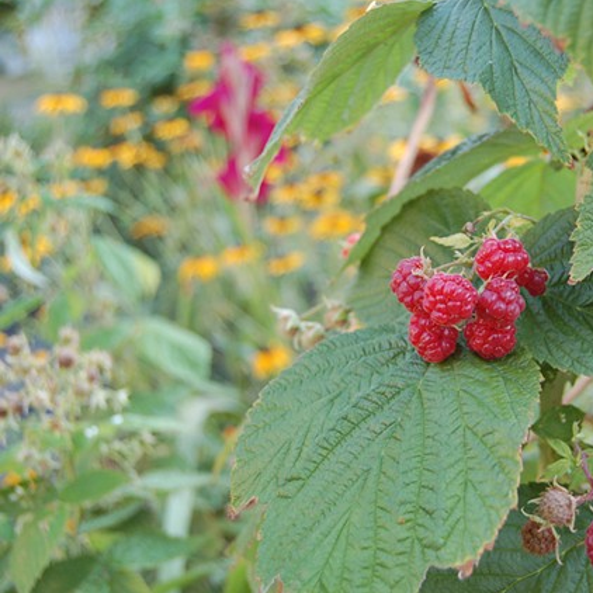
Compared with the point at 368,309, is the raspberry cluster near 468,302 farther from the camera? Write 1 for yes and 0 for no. 0
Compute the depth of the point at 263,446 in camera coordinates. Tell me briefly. 17.5 inches, roughly.
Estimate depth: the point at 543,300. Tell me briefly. Maybe 18.7 inches.
